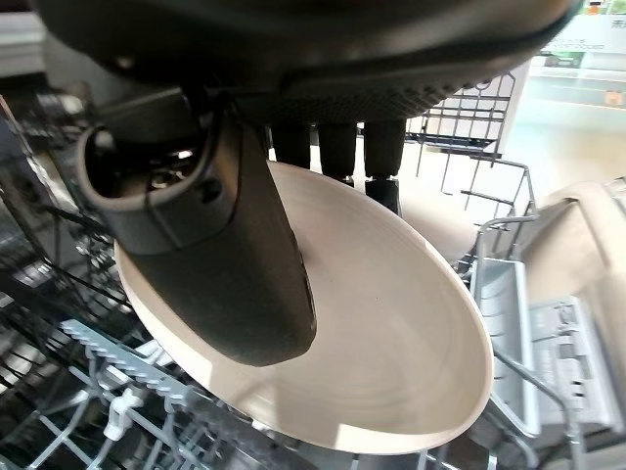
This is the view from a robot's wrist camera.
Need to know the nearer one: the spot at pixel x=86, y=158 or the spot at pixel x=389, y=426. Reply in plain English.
Comparing the spot at pixel x=86, y=158 and the spot at pixel x=389, y=426, the smaller distance from the camera belongs to the spot at pixel x=86, y=158.
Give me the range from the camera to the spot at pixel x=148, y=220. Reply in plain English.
The distance between the lens and the spot at pixel x=148, y=220 is 2 in.
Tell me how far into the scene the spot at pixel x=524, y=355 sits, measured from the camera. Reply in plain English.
The spot at pixel x=524, y=355 sits 9 in from the camera.
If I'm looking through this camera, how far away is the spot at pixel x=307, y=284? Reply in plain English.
Looking through the camera, the spot at pixel x=307, y=284 is about 4 in away.
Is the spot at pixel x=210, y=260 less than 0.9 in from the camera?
No.
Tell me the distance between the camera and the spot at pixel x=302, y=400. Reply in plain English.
In this image, the depth of the spot at pixel x=302, y=400 is roughly 7 in.
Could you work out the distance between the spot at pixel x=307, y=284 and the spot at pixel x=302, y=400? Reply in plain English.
Measured point to point, the spot at pixel x=307, y=284 and the spot at pixel x=302, y=400 are 5 in apart.
